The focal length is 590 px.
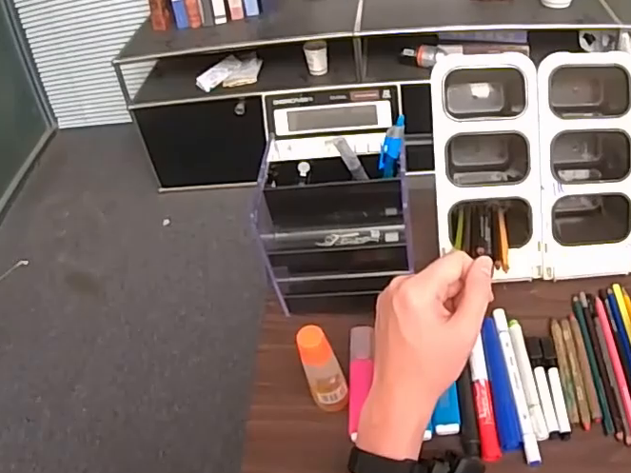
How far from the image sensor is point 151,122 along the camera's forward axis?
1.825 metres

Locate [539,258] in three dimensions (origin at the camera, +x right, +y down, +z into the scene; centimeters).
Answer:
(22.8, 2.5, 56.7)

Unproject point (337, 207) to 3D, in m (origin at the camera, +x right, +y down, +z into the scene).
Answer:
(0.022, -0.028, 0.571)

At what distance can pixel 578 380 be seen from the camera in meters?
0.487

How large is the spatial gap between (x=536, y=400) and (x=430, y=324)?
0.494ft

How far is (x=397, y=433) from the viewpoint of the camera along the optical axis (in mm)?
420

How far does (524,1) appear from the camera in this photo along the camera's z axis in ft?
5.339

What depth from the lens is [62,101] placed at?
2.328 metres

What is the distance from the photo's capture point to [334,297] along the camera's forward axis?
601 mm

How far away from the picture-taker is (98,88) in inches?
87.29

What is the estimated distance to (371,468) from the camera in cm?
41.0

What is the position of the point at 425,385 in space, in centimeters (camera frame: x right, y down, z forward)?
(7.9, 11.2, 42.2)

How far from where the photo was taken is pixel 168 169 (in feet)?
6.317
